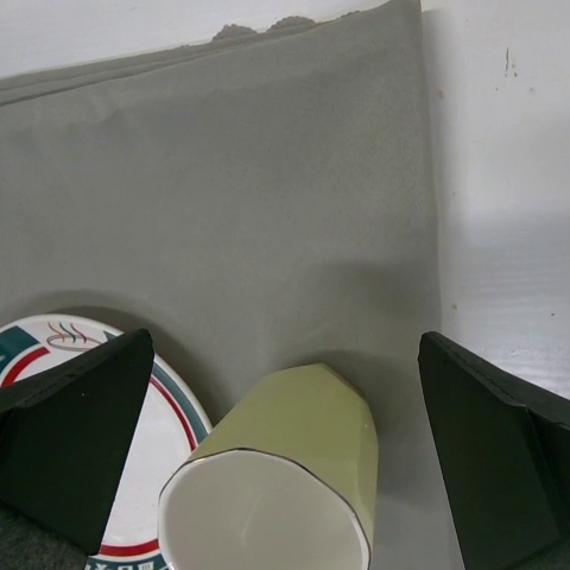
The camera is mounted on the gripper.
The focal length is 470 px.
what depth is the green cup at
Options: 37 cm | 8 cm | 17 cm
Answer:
17 cm
